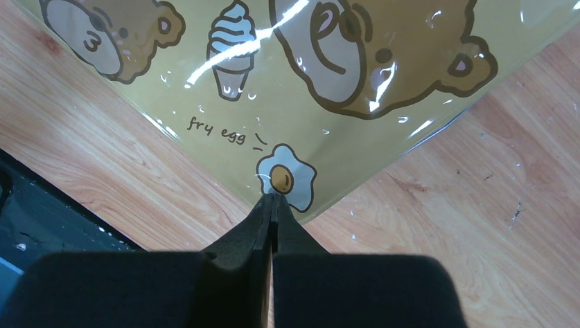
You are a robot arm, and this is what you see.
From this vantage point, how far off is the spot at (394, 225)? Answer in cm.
Its depth is about 21.5 centimetres.
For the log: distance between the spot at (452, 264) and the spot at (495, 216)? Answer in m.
Somewhere around 0.048 metres.
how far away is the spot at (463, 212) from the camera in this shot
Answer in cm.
Roughly 20.2 centimetres from the viewpoint.
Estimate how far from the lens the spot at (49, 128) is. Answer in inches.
Roughly 9.0 inches from the viewpoint.
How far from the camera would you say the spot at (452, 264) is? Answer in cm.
22.2 centimetres from the camera.
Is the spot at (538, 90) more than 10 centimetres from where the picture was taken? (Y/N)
Y.
